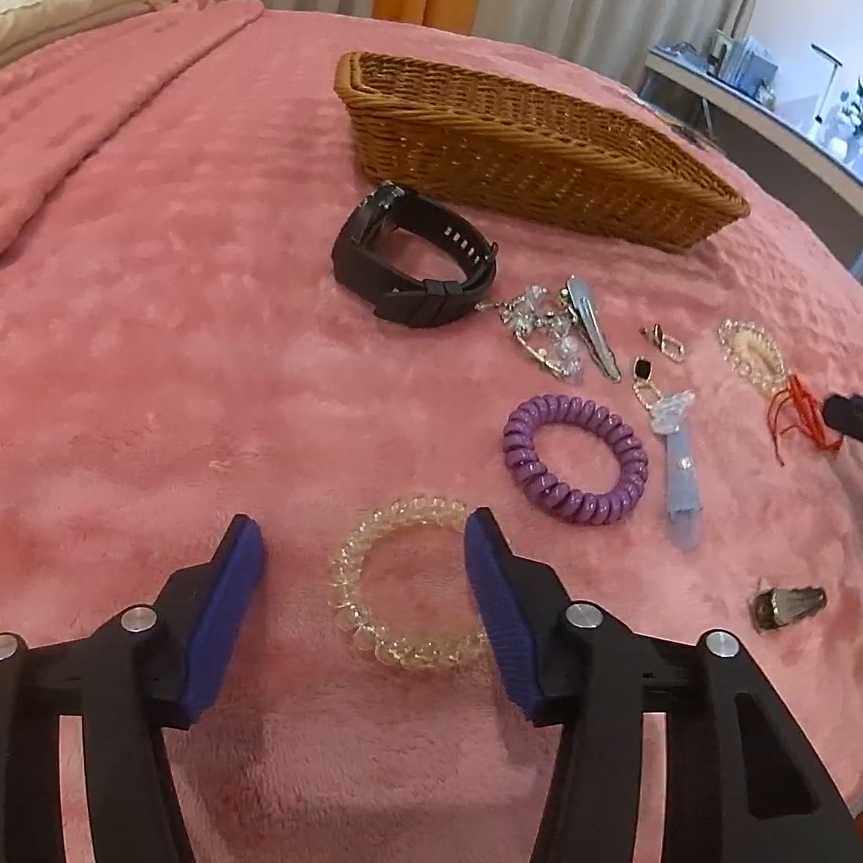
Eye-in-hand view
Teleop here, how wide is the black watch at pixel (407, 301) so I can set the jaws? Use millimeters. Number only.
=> 63
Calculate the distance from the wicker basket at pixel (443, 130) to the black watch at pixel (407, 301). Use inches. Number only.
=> 4.1
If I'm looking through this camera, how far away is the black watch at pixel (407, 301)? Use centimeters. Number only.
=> 18.3
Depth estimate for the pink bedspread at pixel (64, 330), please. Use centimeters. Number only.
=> 15.8
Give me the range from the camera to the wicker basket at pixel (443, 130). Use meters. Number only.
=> 0.214
